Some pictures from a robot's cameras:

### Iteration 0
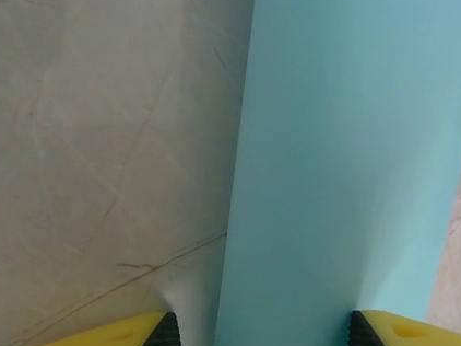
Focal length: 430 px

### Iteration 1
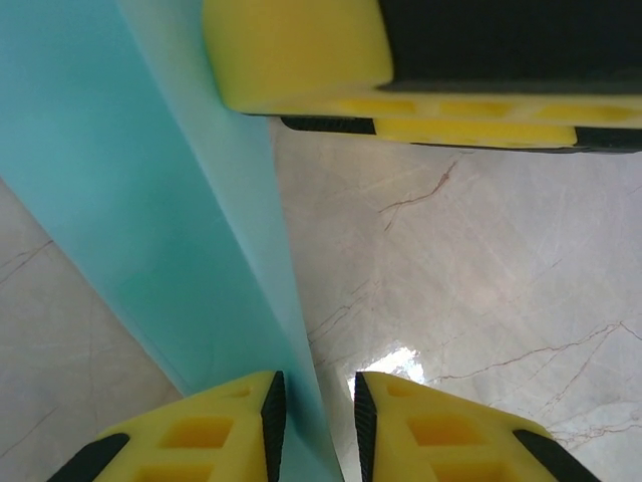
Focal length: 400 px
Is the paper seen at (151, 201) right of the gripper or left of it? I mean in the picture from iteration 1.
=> left
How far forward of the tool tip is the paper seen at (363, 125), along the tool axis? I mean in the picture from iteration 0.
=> 2.4 cm
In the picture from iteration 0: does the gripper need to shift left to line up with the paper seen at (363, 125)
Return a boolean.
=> false
